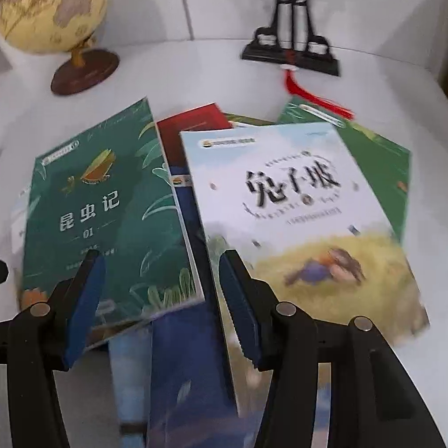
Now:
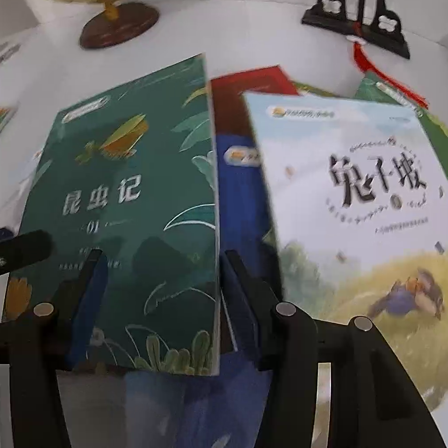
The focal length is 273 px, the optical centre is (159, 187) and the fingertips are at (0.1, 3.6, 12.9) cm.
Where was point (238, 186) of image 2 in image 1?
[182, 198]
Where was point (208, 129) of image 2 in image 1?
[159, 149]
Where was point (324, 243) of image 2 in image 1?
[242, 234]
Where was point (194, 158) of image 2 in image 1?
[153, 170]
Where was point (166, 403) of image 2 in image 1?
[140, 358]
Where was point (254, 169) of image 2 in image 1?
[189, 188]
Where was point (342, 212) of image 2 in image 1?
[256, 212]
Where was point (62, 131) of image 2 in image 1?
[45, 172]
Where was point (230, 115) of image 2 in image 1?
[173, 148]
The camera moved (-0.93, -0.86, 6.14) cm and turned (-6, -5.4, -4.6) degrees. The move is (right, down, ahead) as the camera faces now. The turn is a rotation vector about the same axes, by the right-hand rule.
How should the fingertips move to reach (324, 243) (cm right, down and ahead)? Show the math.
Same point in image 1: (242, 234)
Lens distortion: too large to triangulate
Estimated depth ~ 11.2 cm
Right of the camera ~ 7.9 cm
Down from the camera ~ 2.7 cm
Offset = (right, down, depth) - fingertips = (7.9, 2.7, 11.2) - (0.1, 3.6, 12.9) = (7.8, -0.9, -1.7) cm
Between the fingers? no
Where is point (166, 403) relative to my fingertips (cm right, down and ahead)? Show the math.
Same point in image 1: (140, 358)
Lens distortion: too large to triangulate
Estimated depth ~ 10.2 cm
Right of the camera ~ 0.3 cm
Down from the camera ~ 10.6 cm
Offset = (right, down, depth) - fingertips = (0.3, 10.6, 10.2) - (0.1, 3.6, 12.9) = (0.2, 7.0, -2.7) cm
Between the fingers? no
